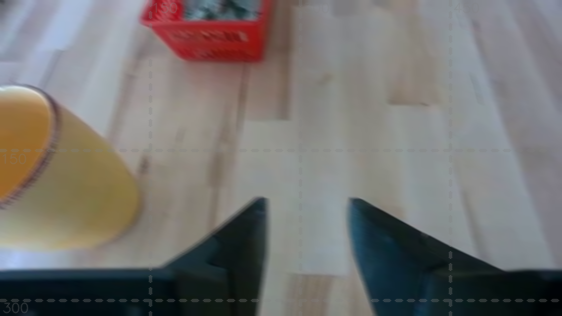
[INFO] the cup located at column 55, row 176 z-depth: 143 millimetres
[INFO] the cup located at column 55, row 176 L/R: left
